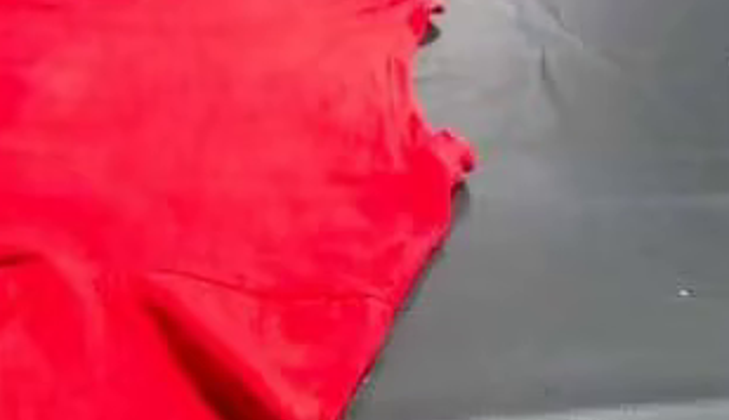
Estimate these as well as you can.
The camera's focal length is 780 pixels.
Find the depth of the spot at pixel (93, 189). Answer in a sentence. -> The estimated depth of the spot at pixel (93, 189) from the camera is 34.3 centimetres.
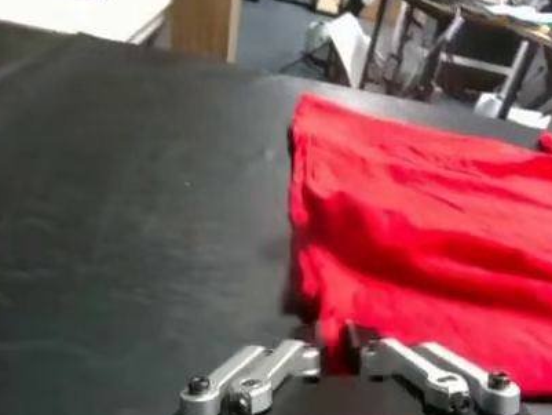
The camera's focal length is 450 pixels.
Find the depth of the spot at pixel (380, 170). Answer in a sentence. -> The estimated depth of the spot at pixel (380, 170) from the camera is 38.2 centimetres.
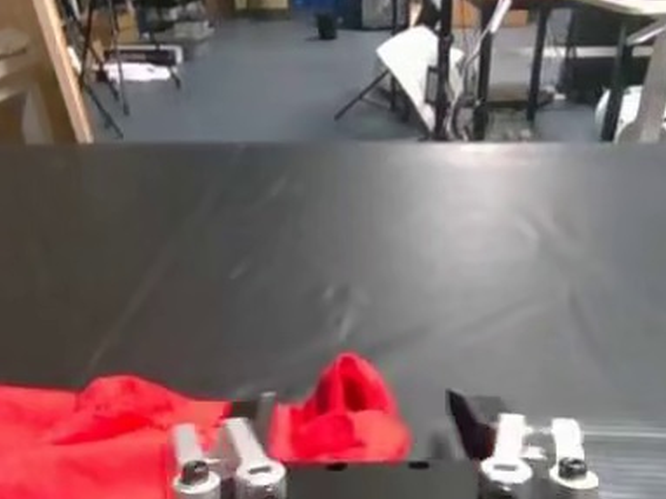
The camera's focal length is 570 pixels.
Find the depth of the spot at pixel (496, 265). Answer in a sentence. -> The estimated depth of the spot at pixel (496, 265) from the camera is 34.6 centimetres.
